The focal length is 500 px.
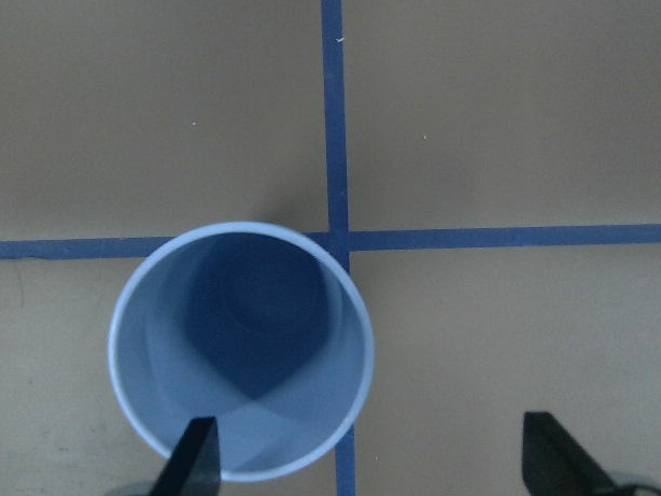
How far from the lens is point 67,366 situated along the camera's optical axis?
252mm

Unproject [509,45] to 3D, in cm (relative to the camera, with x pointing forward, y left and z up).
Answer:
(24.5, -8.8, 9.9)

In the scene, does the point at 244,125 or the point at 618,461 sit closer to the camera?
the point at 244,125

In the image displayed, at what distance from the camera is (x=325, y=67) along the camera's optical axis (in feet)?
0.794

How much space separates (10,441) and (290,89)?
0.750ft

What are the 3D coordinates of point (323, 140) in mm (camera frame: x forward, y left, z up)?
(246, 3, 53)

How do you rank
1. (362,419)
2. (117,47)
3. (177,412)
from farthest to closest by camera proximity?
(362,419), (117,47), (177,412)

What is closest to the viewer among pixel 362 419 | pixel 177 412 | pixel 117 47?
pixel 177 412

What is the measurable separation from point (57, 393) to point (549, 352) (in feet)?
0.835

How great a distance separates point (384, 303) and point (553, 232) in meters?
0.094

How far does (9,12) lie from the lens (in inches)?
9.21

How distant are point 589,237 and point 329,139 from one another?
14.2cm

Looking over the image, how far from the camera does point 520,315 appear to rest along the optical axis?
25.9 centimetres

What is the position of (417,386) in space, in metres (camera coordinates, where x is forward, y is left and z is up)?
(0.261, -0.045, -0.072)

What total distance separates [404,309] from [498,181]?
0.080m

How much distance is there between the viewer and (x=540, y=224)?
0.836 ft

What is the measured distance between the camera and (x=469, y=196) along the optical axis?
0.252 meters

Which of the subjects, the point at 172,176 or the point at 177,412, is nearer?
the point at 177,412

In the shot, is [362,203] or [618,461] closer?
[362,203]

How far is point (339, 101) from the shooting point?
0.244 meters

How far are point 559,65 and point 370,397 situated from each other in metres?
0.192

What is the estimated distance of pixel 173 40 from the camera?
23.8 cm

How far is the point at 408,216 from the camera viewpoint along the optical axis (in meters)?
0.251
